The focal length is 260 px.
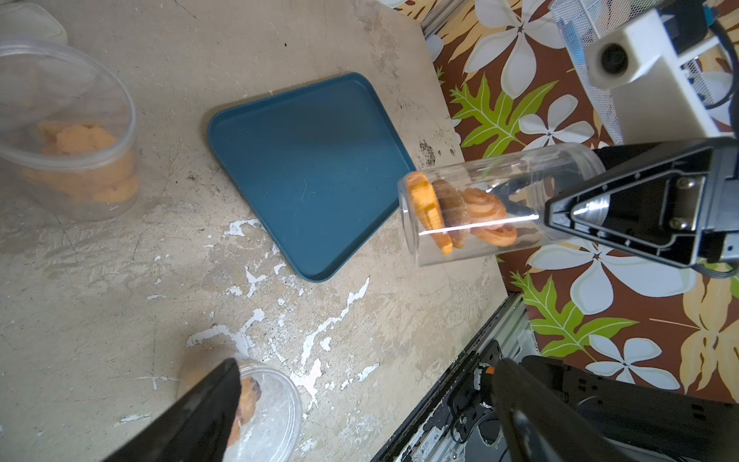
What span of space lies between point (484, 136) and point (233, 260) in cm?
66.9

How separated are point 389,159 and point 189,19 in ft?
1.045

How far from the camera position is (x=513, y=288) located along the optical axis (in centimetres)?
71.9

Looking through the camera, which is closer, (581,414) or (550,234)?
(550,234)

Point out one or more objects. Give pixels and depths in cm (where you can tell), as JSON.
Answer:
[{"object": "clear plastic jar", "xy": [480, 208]}, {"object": "dark blue tray", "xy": [312, 160], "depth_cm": 36.3}]

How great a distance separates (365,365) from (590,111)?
2.080ft

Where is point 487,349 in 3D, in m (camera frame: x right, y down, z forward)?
(0.247, 0.235, 0.535)

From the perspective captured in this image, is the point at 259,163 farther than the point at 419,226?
Yes

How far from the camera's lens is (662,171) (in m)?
0.137

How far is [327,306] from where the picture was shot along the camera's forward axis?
0.335m

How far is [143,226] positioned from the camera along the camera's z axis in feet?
0.771

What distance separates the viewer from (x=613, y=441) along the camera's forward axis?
34.1 centimetres

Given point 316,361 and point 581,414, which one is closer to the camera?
point 316,361

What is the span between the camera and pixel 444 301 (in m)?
0.492

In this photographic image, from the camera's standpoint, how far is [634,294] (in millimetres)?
536

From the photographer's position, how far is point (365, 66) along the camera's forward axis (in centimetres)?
48.9

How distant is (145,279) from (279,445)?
17.8 centimetres

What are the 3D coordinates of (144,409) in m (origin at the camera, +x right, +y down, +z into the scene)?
(-0.183, 0.139, 0.212)
